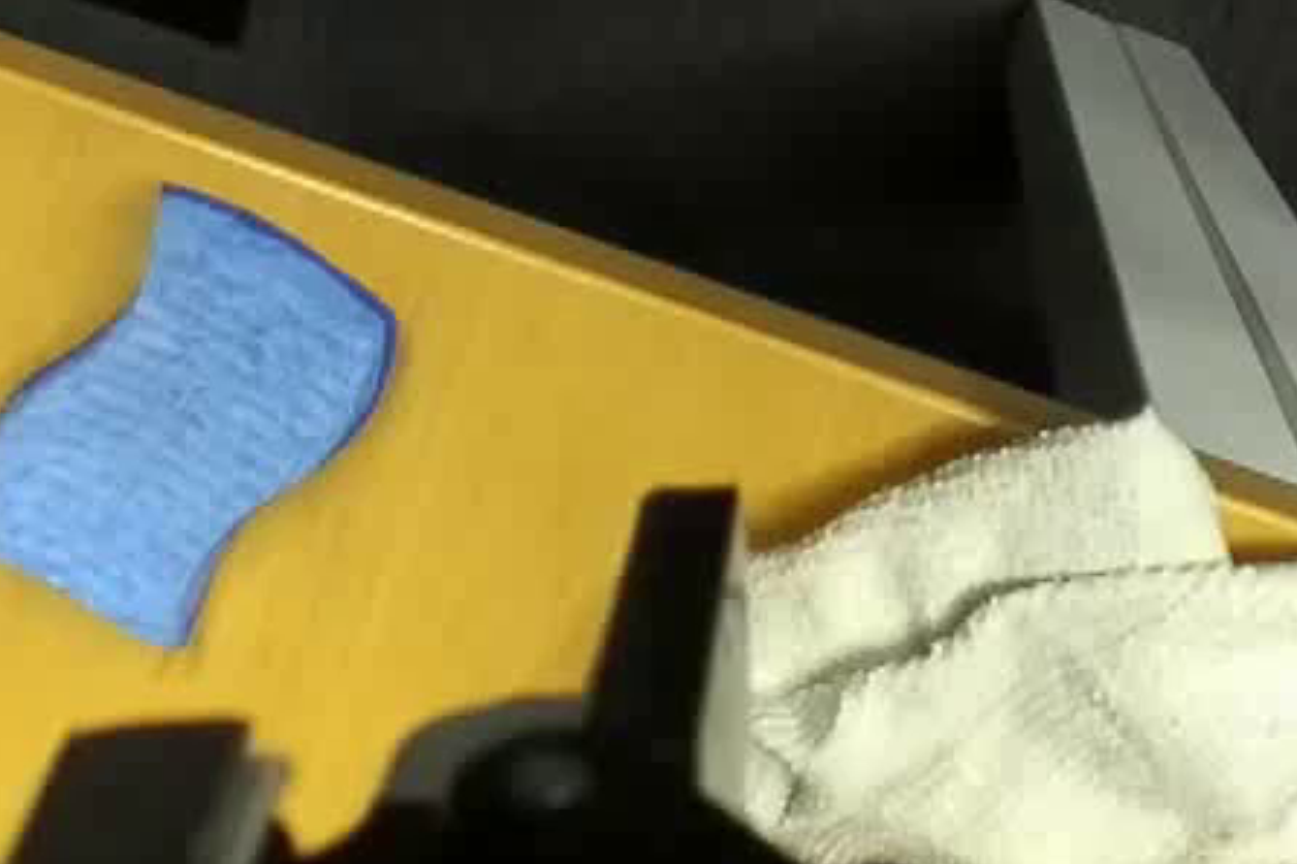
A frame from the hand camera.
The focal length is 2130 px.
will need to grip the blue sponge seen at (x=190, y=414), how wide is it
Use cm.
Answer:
6.1 cm
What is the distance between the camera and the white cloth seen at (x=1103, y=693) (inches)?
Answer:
21.3 in
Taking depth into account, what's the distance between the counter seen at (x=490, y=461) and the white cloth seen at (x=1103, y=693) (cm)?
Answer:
16.9 cm
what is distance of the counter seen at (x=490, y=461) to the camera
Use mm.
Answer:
554 mm
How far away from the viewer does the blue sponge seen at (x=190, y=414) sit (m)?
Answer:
0.536 m
